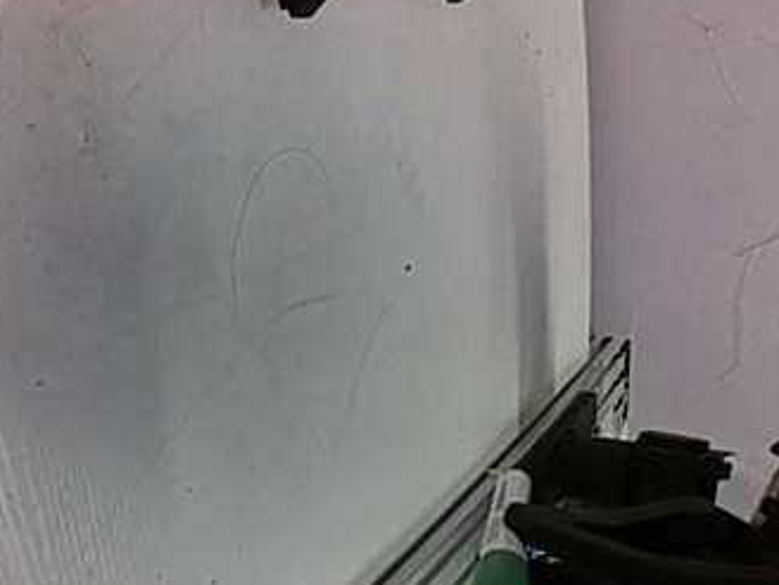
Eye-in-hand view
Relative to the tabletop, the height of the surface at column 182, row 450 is 0 cm.
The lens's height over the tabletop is 21 cm.
